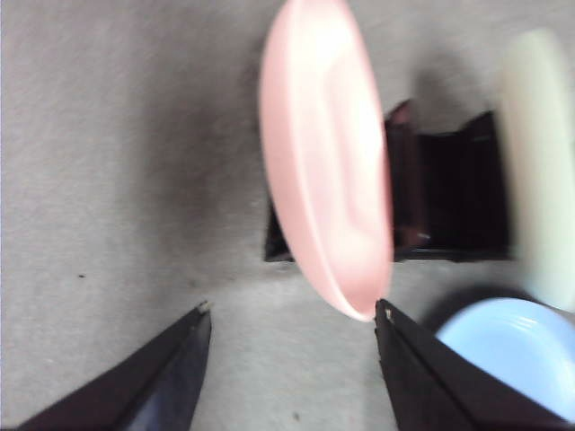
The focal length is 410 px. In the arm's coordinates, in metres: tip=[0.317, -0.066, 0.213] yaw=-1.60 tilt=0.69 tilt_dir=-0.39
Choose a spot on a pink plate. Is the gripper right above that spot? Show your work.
Pink plate: pixel (328, 162)
Spot straight below the gripper: (224, 327)
Error right in the picture ≈ 0.062 m
Error up in the picture ≈ 0.112 m
Picture right, in the arm's axes = (cos(yaw), sin(yaw)) = (cos(-1.60), sin(-1.60)) = (-0.029, -1.000)
Picture up, in the arm's axes = (-sin(yaw), cos(yaw)) = (1.000, -0.029)
Move = error right × picture right + error up × picture up = 0.062 × (-0.029, -1.000) + 0.112 × (1.000, -0.029) = (0.110, -0.065) m
Target = tip + move = (0.317, -0.066) + (0.110, -0.065) = (0.427, -0.131) m
Distance to move = √(0.110² + (-0.065)²) = 0.128 m
Lined up (within 0.02 m)? 0.128 ≥ 0.02, so no
